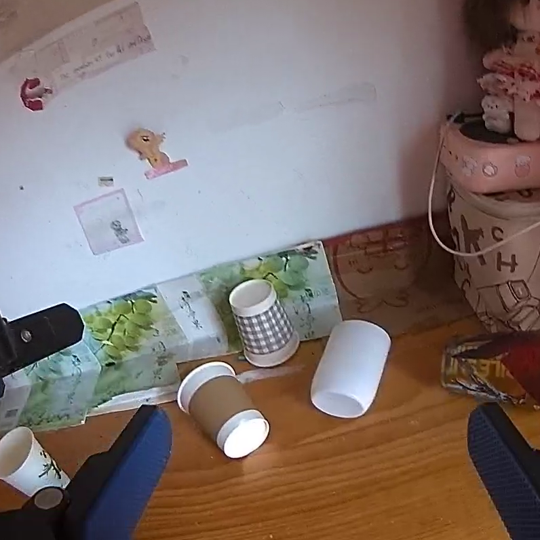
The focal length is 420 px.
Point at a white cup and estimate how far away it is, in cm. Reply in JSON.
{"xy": [346, 379], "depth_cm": 38.5}
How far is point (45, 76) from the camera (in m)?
0.329
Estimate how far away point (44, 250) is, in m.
0.444
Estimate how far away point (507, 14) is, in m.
0.299
